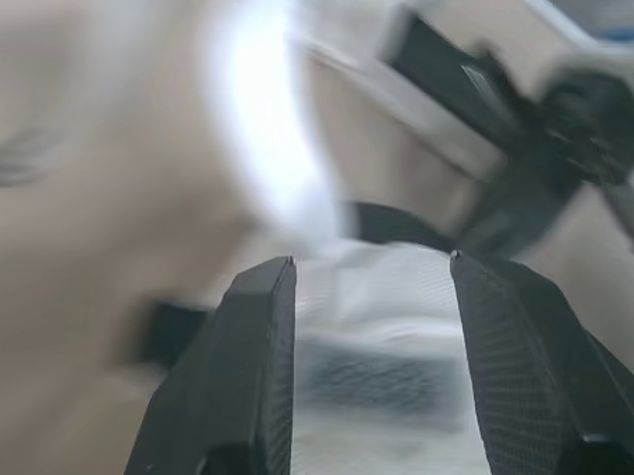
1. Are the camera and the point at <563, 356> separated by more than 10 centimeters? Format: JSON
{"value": false}
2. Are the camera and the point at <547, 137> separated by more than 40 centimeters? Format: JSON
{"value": false}
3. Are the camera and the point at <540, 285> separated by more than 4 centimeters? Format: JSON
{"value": true}
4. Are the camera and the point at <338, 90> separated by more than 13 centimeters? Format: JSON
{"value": true}
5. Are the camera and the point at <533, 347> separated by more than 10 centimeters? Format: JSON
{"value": false}
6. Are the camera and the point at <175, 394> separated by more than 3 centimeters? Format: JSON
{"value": true}
